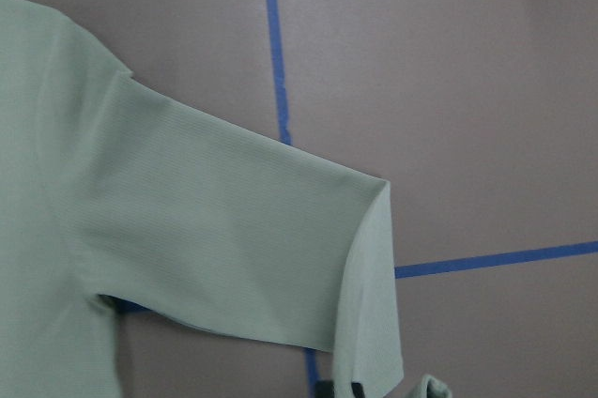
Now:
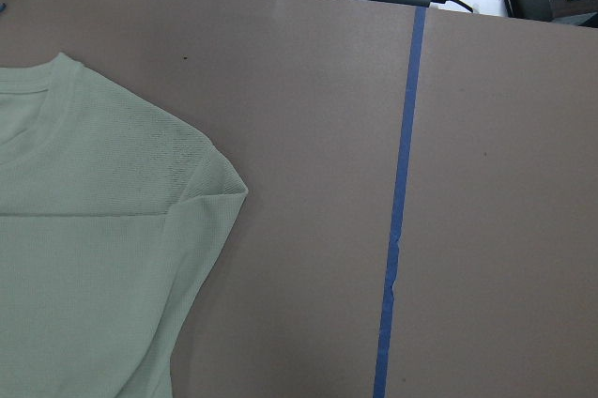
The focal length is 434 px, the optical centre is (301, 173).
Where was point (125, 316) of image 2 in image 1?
[13, 218]
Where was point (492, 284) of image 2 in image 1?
[388, 110]
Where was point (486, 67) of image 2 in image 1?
out of view
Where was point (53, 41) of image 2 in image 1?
out of view
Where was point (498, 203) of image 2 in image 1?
[378, 33]
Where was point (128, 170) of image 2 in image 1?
out of view
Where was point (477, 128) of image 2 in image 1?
out of view
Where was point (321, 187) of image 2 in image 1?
[201, 49]
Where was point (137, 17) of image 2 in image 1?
out of view
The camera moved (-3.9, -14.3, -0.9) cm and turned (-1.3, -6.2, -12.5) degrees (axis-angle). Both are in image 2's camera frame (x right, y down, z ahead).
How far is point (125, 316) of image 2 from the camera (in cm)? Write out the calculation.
Same point in image 1: (13, 218)
Lens distortion: small
With the camera's turn undone = (13, 218) rotated by (1.3, 6.2, 12.5) degrees = (75, 151)
Disparity in y = 151 - 316 = -165 px
Pixels from centre = 151 - 173 = -22 px
Depth = (focal length * move down - pixels from centre * move ahead) / disparity = (434 * (-14.3) - (-22) * (-0.9)) / (-165) = (-6206.2 - 19.8) / (-165) = -6226 / (-165) = 37.7 cm
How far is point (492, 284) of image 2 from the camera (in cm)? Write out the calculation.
Same point in image 1: (388, 110)
Lens distortion: small
With the camera's turn undone = (388, 110) rotated by (1.3, 6.2, 12.5) degrees = (451, 124)
Disparity in y = 124 - 284 = -160 px
Pixels from centre = 124 - 173 = -49 px
Depth = (focal length * move down - pixels from centre * move ahead) / disparity = (434 * (-14.3) - (-49) * (-0.9)) / (-160) = (-6206.2 - 44.1) / (-160) = -6250.3 / (-160) = 39.1 cm
